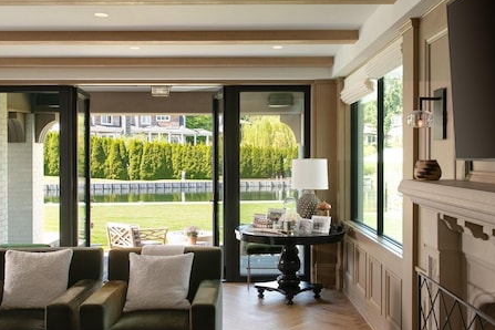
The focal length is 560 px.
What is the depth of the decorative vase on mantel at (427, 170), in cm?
294.9
